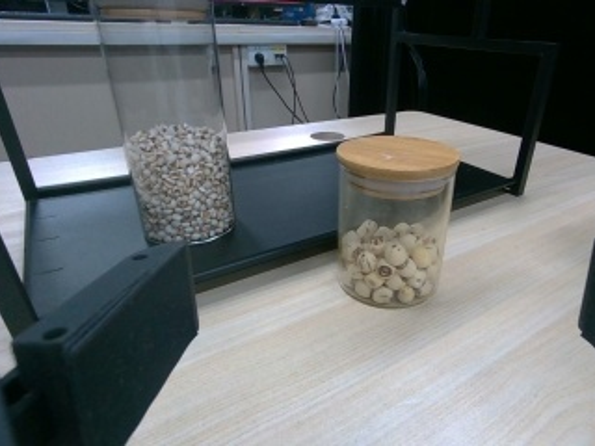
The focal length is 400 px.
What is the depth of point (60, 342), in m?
0.056
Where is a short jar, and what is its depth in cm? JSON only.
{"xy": [393, 222], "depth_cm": 21.4}
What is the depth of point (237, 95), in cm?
180.6
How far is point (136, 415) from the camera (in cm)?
7.3
